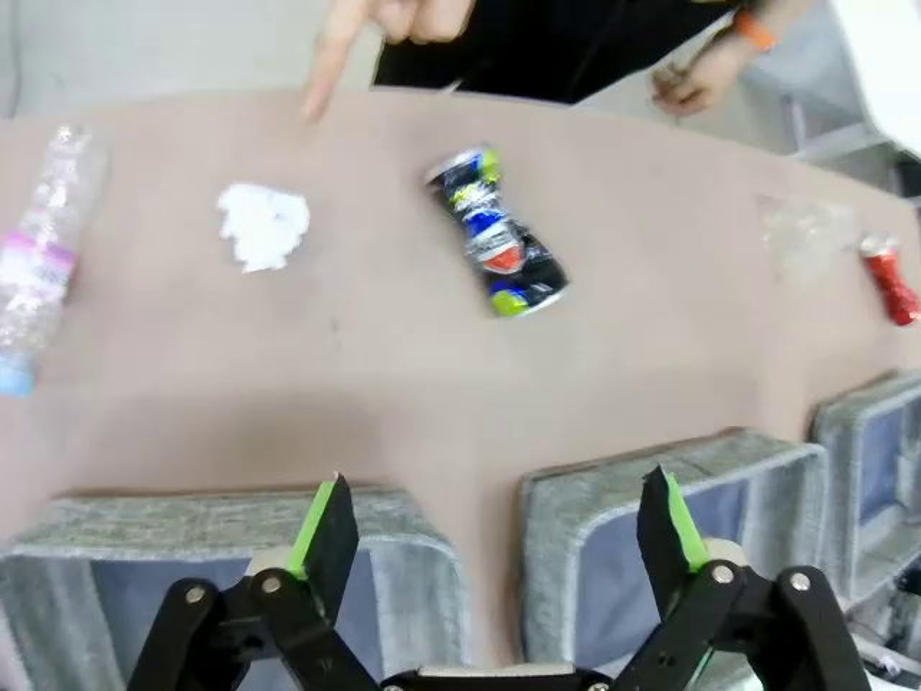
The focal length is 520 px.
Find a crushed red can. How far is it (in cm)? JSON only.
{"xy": [878, 251], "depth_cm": 50.1}
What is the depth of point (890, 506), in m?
0.550
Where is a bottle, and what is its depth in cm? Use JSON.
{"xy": [39, 248], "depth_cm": 22.8}
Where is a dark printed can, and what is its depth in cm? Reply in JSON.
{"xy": [523, 277], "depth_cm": 32.5}
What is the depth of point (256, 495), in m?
0.307
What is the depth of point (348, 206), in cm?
33.5
